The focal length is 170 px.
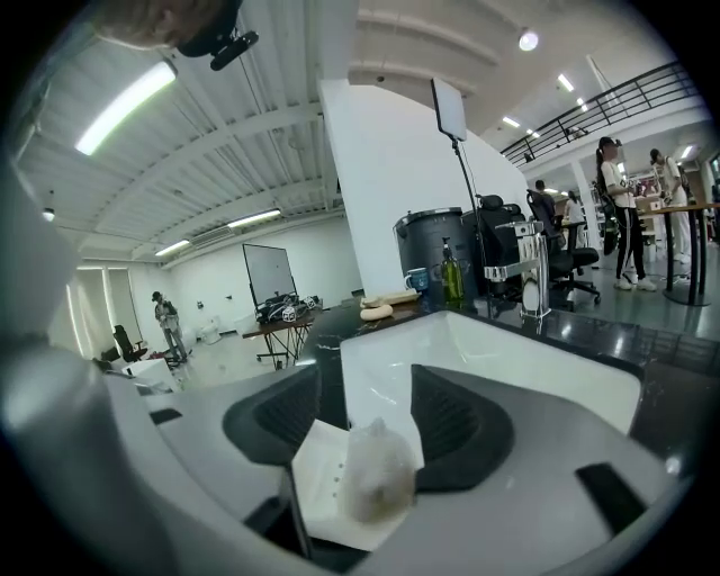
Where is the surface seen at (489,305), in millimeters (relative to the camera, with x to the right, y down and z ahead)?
(331, 55, 378)

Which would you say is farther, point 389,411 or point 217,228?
point 217,228

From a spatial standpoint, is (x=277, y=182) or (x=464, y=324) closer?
(x=464, y=324)

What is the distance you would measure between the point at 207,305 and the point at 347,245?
13.852ft

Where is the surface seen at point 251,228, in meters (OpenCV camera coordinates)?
(-2.901, -1.456, 3.933)

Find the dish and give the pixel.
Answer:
[338,478]

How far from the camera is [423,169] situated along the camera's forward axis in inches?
58.31

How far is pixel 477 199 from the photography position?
1439 mm

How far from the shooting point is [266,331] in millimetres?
1189

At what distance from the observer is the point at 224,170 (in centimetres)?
204.3

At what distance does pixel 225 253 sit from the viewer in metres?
3.742

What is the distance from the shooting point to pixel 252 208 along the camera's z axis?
3.186m

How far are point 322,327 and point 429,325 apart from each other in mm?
316

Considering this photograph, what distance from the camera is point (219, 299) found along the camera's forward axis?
3.737m

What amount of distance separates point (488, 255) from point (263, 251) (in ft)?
10.766

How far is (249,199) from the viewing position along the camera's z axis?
309.8cm

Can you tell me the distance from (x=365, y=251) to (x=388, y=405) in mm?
1018

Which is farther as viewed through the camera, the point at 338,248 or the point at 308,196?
the point at 338,248
